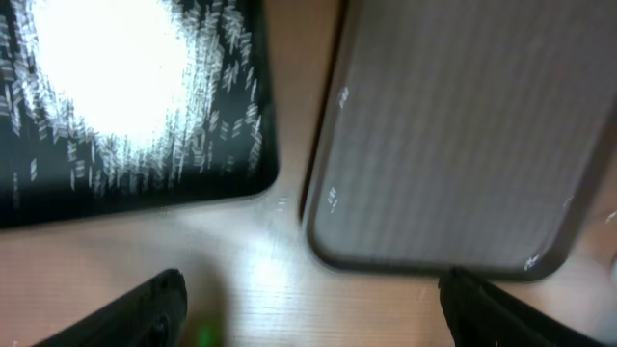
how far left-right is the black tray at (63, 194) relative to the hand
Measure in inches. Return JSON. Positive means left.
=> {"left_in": 7.1}
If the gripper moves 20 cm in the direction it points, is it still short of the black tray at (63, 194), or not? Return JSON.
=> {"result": false}
